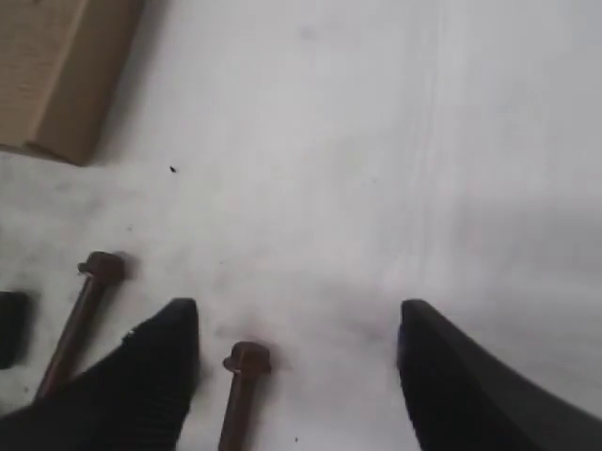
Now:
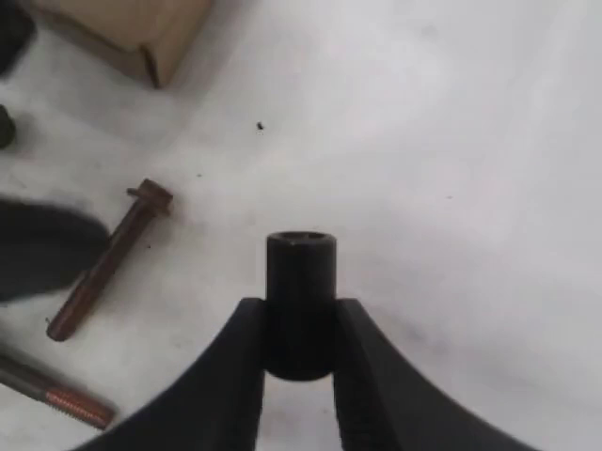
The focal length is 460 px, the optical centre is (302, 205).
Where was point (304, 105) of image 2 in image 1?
[212, 134]
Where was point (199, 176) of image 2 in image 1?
[129, 229]
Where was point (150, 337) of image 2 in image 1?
hidden
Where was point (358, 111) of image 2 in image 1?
[266, 122]
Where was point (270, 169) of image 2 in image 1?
[193, 205]
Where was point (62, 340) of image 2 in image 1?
hidden
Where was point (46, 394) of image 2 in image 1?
out of view
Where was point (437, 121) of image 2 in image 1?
[352, 106]
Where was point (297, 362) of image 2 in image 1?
moved
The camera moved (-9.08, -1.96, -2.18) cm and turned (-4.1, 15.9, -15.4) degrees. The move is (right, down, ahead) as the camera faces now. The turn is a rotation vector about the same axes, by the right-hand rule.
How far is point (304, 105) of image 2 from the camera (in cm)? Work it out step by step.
Match in image 1: (212, 134)
Lens distortion: small
Without the rotation = (212, 134) rotated by (4.1, -15.9, 15.4) degrees = (97, 49)
Disparity in x = 97 − 304 = -207 px
Pixels from centre = 97 − 302 = -205 px
Depth = (focal length × move right − pixels from centre × move ahead) ÷ disparity = (460 × (-9.08) − (-205) × (-2.18)) ÷ (-207) = (-4176.8 − 446.9) ÷ (-207) = -4623.7 ÷ (-207) = 22.3 cm
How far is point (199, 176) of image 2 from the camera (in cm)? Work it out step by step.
Match in image 1: (129, 229)
Lens distortion: small
Without the rotation = (129, 229) rotated by (4.1, -15.9, 15.4) degrees = (-33, 124)
Disparity in x = -33 − 199 = -232 px
Pixels from centre = -33 − 302 = -335 px
Depth = (focal length × move right − pixels from centre × move ahead) ÷ disparity = (460 × (-9.08) − (-335) × (-2.18)) ÷ (-232) = (-4176.8 − 730.3) ÷ (-232) = -4907.1 ÷ (-232) = 21.2 cm
